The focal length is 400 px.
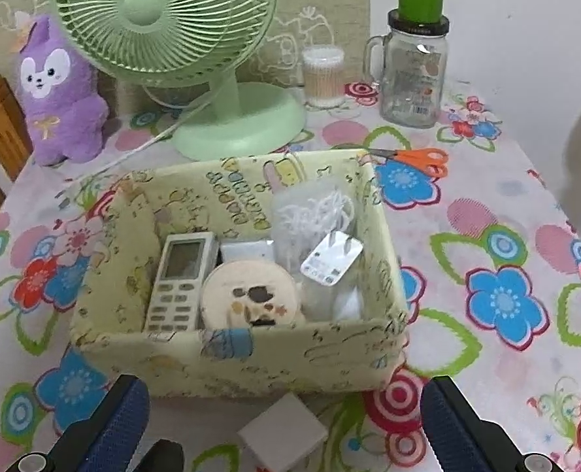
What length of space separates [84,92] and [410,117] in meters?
0.424

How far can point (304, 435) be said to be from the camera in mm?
233

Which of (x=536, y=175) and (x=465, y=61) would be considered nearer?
(x=536, y=175)

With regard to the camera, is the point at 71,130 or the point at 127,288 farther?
the point at 71,130

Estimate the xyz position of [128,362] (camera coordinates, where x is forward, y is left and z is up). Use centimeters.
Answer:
(21.6, 9.6, -7.3)

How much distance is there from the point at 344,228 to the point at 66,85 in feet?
1.357

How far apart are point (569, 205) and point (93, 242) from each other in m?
0.988

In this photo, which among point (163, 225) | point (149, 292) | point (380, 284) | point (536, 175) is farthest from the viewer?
point (536, 175)

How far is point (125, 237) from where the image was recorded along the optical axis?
290mm

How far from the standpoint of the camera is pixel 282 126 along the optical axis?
482mm

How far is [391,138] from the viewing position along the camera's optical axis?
472 millimetres

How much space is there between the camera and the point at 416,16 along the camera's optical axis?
382 mm

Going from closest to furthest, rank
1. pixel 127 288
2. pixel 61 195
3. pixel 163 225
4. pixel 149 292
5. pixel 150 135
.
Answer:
pixel 127 288
pixel 149 292
pixel 163 225
pixel 61 195
pixel 150 135

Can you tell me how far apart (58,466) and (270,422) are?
0.632 feet

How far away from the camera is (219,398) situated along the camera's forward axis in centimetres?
27.7

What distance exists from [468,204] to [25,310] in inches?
18.62

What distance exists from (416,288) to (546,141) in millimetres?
587

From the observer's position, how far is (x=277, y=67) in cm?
56.3

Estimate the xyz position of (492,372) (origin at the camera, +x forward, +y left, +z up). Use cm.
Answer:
(26.9, -15.6, -10.1)

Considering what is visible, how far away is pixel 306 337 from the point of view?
201 mm

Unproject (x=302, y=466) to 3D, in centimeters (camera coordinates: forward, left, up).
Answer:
(24.0, -0.8, -15.5)

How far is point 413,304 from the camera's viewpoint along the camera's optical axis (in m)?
0.317

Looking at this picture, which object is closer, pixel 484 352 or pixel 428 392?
pixel 428 392
